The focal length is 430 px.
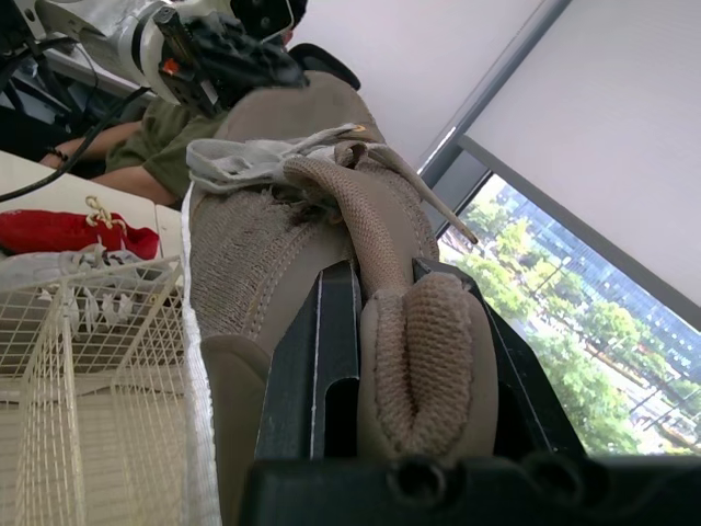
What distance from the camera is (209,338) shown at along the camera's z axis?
11.0 cm

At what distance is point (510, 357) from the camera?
67mm

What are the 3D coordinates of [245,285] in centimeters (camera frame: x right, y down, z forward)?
(-2.8, 0.6, 11.4)

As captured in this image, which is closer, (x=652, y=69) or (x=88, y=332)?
(x=88, y=332)

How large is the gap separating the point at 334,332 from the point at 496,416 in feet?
0.09

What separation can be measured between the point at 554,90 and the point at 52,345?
3.670 ft

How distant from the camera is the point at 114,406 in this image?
15.06 inches

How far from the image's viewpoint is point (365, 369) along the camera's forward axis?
0.06 meters

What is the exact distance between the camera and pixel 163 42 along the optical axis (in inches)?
10.08

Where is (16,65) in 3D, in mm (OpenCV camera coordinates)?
(-240, -142, 305)

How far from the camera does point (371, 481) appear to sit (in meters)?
0.06

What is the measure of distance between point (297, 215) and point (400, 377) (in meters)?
0.07

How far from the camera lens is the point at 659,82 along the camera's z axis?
2.912ft

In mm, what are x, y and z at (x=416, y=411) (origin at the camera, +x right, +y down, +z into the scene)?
(9, 21, 62)

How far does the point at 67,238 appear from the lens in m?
0.45

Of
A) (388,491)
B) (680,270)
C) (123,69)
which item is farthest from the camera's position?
(680,270)

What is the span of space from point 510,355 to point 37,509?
367 mm

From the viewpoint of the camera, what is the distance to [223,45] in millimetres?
241

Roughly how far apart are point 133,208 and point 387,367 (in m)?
0.72

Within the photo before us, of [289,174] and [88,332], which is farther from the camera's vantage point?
[88,332]

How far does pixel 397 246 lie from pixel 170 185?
0.87m

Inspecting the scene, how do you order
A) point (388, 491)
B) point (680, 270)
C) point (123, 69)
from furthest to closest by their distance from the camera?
point (680, 270)
point (123, 69)
point (388, 491)

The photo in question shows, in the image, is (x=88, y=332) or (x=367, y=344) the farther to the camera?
(x=88, y=332)
